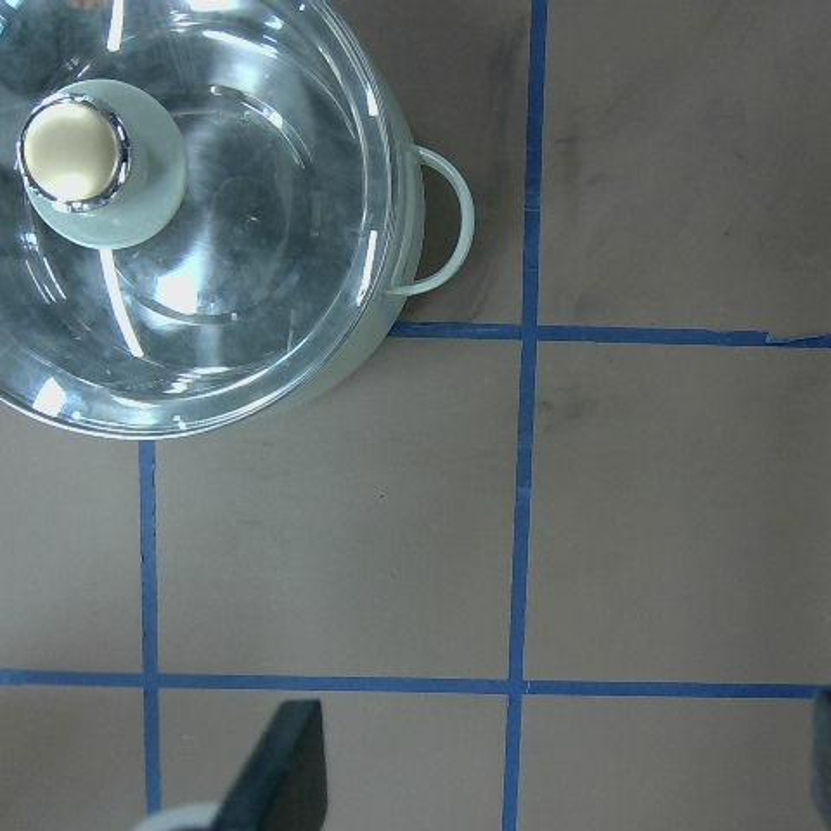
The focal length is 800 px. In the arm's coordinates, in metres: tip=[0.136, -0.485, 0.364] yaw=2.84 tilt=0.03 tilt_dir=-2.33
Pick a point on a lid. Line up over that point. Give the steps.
Lid: pixel (170, 168)
Spot straight below the gripper: (515, 469)
Error right in the image ~ -0.147 m
Error up in the image ~ 0.154 m
Image right, in the arm's axes = (cos(yaw), sin(yaw)) = (cos(2.84), sin(2.84)) = (-0.955, 0.297)
Image up, in the arm's axes = (-sin(yaw), cos(yaw)) = (-0.297, -0.955)
Move = error right * image right + error up * image up = -0.147 * (-0.955, 0.297) + 0.154 * (-0.297, -0.955) = (0.095, -0.191) m
New position = tip + move = (0.136, -0.485) + (0.095, -0.191) = (0.231, -0.676) m
Distance to move = sqrt(0.095**2 + (-0.191)**2) = 0.213 m
Lined up to begin with (within 0.02 m)? 0.213 >= 0.02, so no
